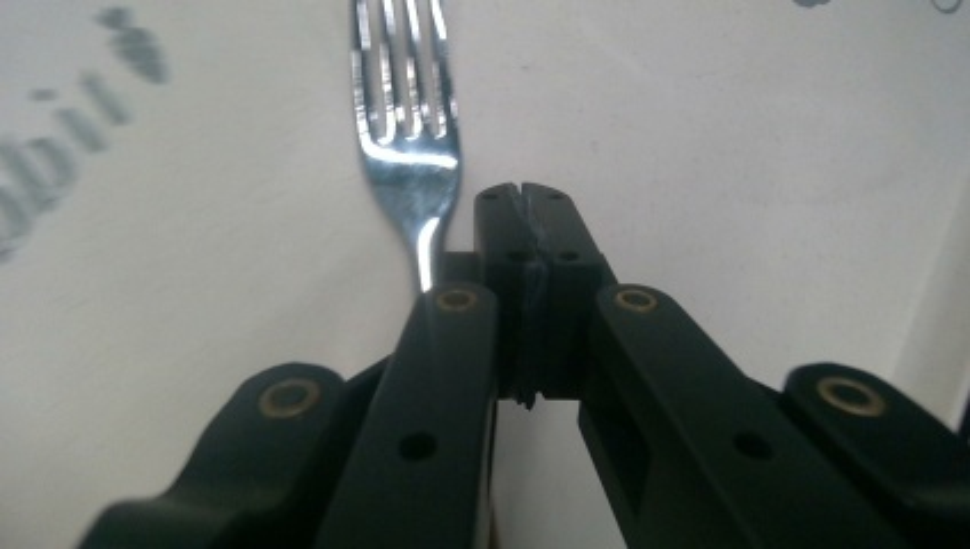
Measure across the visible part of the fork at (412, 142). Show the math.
True span: about 2.3 cm
Edge pixels: (362, 150), (455, 137)
Span in pixels = sqrt((455 - 362)^2 + (150 - 137)^2) = 94 px
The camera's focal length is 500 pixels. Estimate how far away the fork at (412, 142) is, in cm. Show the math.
Distance = focal length * true span / span in pixels = 500 * 2.3 / 94 = 12.2 cm
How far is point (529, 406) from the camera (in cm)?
9.4
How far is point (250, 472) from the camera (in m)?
0.053
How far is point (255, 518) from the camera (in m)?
0.048
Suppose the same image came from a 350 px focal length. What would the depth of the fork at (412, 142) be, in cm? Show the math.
Distance = focal length * true span / span in pixels = 350 * 2.3 / 94 = 8.6 cm
